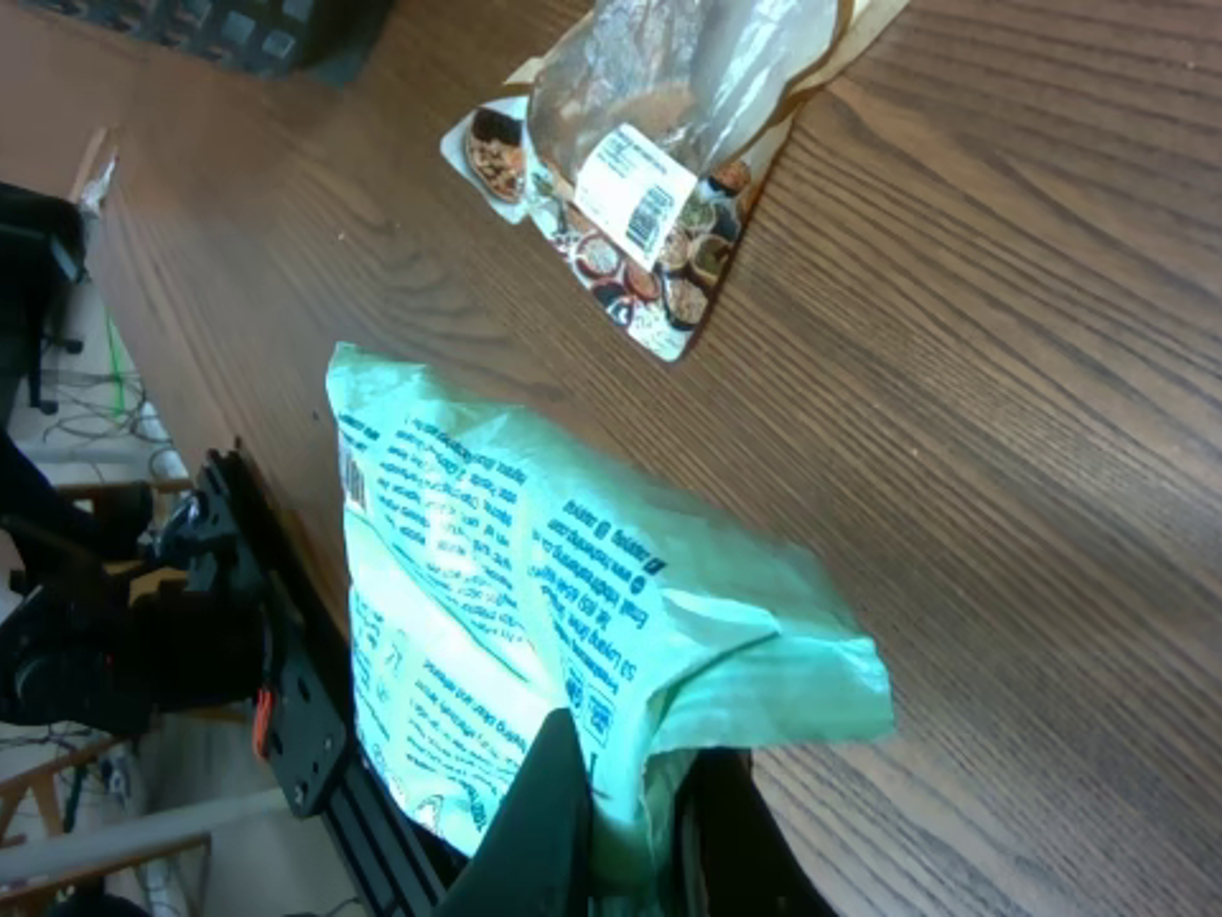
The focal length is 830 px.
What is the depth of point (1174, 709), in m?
0.214
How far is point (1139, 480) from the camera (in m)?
0.224
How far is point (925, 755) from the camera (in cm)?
25.4
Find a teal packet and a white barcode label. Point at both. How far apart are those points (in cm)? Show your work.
Teal packet: pixel (571, 589), depth ≈ 9.1 cm
White barcode label: pixel (632, 189), depth ≈ 31.1 cm
Offset across the image ≈ 11.5 cm
Depth offset = 31.1 - 9.1 = 22.0 cm
Total distance = sqrt(offset across the image^2 + depth offset^2) = sqrt(11.5^2 + 22.0^2) = 24.8 cm
